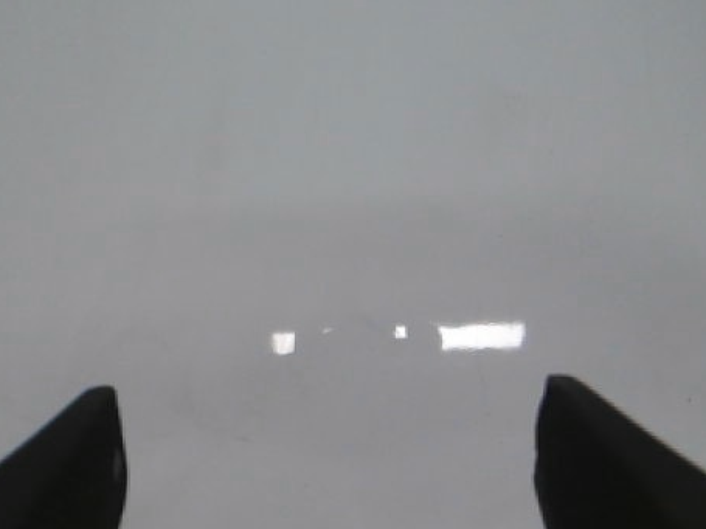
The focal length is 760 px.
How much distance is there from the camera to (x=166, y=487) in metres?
0.33

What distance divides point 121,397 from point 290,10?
0.601 ft

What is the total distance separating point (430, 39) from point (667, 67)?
0.331 feet

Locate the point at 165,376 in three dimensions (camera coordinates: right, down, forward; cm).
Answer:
(-8.1, 4.8, 32.8)

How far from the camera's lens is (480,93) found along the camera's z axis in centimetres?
32.6

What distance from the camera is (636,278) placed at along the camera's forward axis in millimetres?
325

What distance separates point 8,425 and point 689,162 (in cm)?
31.1

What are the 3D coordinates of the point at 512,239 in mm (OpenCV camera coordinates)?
(68, -11, 326)

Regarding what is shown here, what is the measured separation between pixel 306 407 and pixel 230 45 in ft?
0.53

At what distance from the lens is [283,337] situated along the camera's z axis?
328 mm

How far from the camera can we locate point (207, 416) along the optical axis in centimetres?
32.8

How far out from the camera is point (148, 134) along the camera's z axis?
0.33 metres

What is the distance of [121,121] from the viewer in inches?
12.89

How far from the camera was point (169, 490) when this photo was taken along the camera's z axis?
1.080ft

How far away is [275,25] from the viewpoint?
326 millimetres

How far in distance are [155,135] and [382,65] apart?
0.10 metres

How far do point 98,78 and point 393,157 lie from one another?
0.438 ft

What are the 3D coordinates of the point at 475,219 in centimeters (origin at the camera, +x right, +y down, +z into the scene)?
(5.3, -1.9, 32.6)
